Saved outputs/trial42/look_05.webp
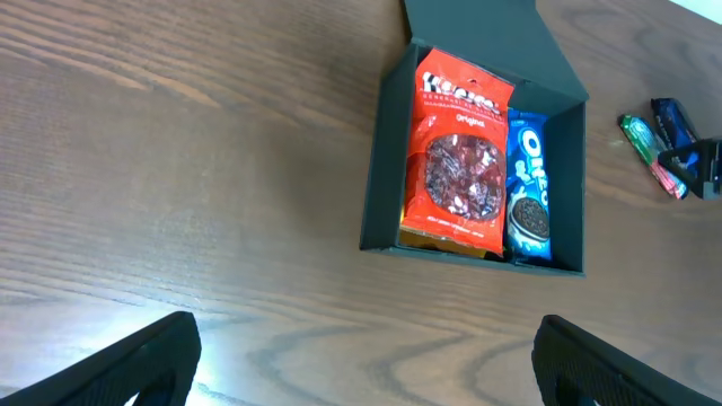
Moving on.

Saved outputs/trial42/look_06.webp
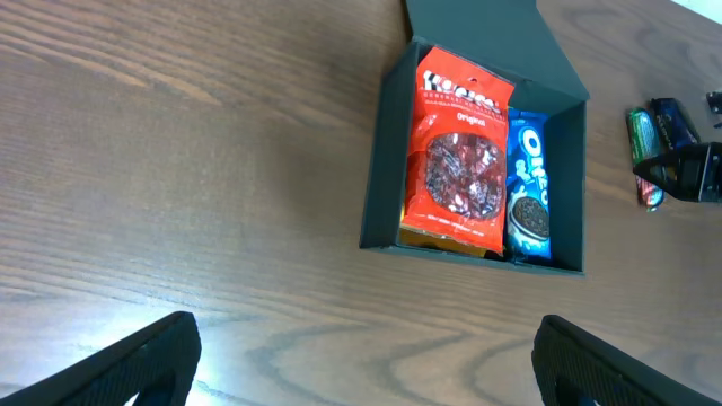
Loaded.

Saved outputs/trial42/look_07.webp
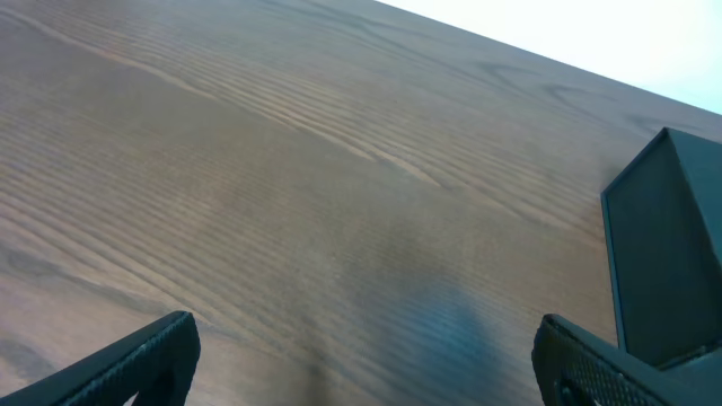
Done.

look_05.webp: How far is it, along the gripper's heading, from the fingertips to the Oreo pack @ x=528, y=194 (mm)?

270

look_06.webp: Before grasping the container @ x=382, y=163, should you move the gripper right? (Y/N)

Y

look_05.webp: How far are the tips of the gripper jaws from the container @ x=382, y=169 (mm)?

259

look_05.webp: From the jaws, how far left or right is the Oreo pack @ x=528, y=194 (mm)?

right 169

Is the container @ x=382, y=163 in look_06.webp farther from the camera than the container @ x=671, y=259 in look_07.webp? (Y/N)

Y

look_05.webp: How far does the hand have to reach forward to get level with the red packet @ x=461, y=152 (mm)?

228

